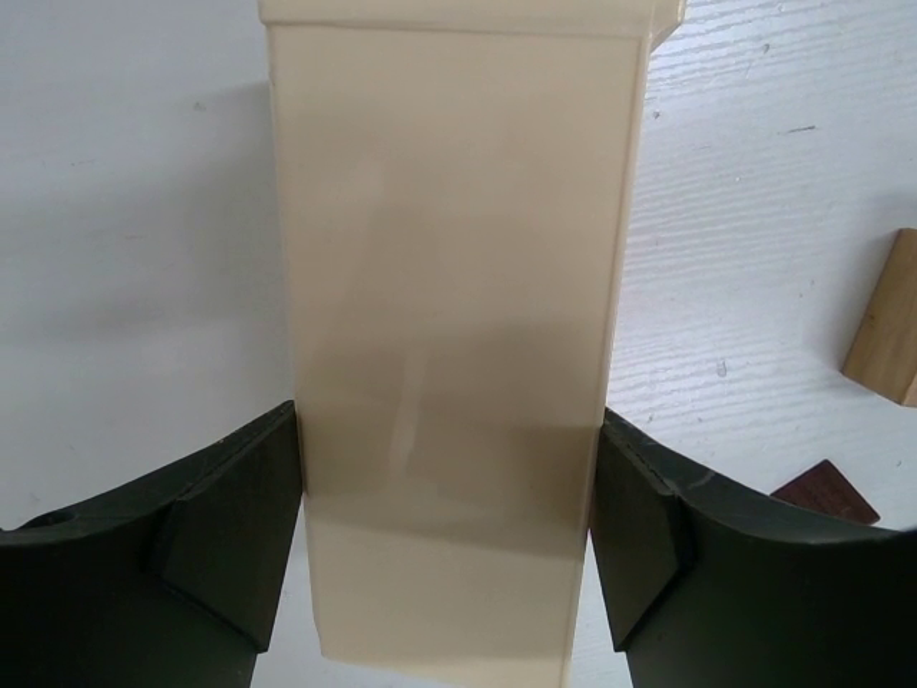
how far do the fingers have to go forward to get to the light tan oblong block at <456, 164>
Roughly is fine. Tell me briefly.
Estimated 1 cm.

